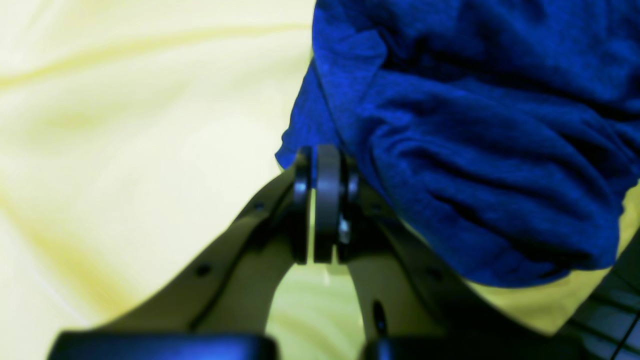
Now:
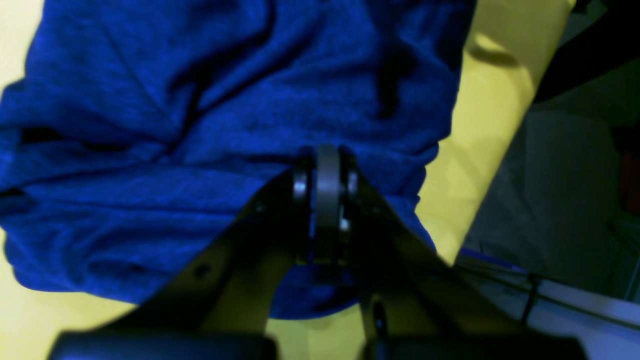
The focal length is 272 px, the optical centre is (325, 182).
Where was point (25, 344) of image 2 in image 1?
hidden
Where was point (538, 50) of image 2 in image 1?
out of view
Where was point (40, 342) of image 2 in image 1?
hidden
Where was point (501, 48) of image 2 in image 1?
out of view
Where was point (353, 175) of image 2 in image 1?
on the gripper
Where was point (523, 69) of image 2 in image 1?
out of view
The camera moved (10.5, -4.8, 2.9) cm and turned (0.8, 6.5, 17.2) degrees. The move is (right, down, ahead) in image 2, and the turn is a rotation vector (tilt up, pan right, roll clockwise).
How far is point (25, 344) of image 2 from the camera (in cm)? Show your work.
Match in image 1: hidden, so can't triangulate
Estimated depth: about 14.3 cm
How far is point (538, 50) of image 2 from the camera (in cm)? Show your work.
Match in image 1: out of view, so can't triangulate
Estimated depth: about 19.4 cm
